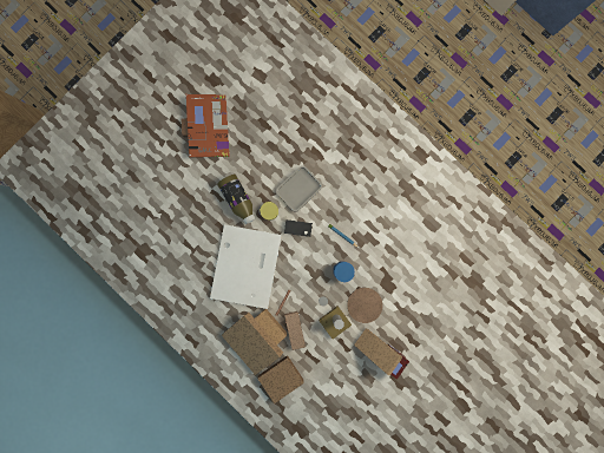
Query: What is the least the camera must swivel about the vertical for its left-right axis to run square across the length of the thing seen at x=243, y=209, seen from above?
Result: 30°.
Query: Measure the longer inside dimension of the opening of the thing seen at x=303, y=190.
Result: 97 millimetres.
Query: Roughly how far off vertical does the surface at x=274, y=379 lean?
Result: 90°.
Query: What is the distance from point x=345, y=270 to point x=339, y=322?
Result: 131 millimetres.
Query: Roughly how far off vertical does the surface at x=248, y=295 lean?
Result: 89°.
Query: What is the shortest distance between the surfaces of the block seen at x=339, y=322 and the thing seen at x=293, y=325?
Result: 49 millimetres.
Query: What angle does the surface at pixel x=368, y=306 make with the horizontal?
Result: 0°.
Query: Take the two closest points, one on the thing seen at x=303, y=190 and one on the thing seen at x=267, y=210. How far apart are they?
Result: 22 millimetres.
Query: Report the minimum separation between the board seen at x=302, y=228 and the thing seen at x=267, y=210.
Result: 26 millimetres.
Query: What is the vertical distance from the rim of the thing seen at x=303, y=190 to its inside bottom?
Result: 11 millimetres.
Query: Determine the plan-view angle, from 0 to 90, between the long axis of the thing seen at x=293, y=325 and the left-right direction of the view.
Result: 78°.
